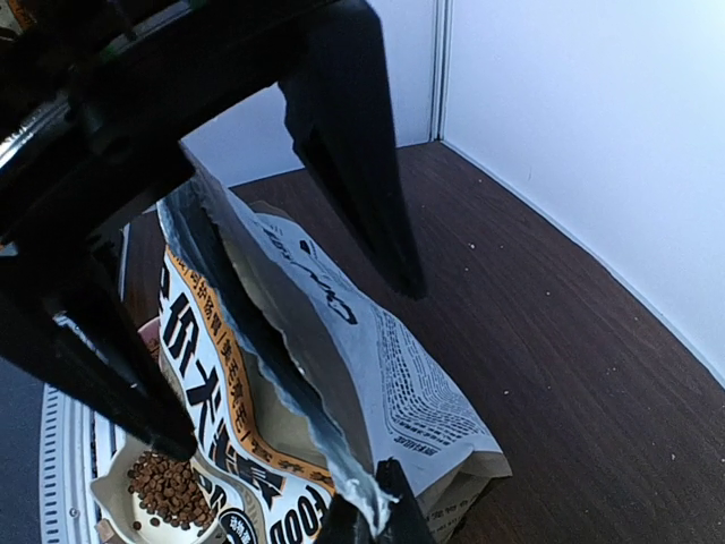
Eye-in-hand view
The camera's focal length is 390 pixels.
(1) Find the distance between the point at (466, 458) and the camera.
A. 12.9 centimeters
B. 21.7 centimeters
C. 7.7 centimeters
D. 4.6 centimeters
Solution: A. 12.9 centimeters
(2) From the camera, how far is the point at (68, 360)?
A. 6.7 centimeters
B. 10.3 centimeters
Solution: A. 6.7 centimeters
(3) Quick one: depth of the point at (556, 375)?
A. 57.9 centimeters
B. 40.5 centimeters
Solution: B. 40.5 centimeters
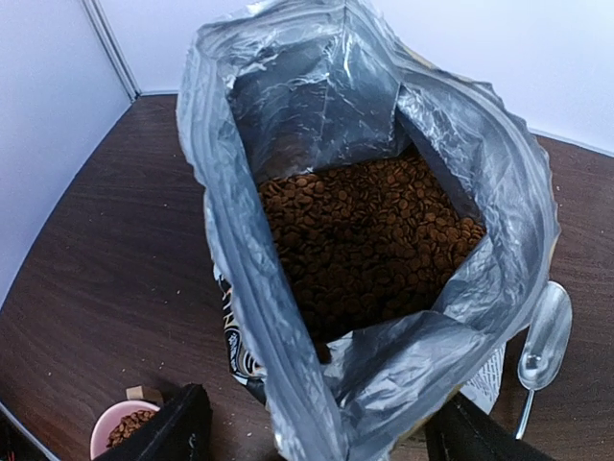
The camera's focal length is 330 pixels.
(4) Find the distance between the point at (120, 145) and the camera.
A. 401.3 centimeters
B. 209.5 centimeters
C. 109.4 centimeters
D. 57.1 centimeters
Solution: D. 57.1 centimeters
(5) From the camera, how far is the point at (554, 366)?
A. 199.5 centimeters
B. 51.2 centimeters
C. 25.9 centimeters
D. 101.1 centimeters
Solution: C. 25.9 centimeters
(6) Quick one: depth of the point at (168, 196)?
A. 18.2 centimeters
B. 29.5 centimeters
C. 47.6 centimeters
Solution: C. 47.6 centimeters
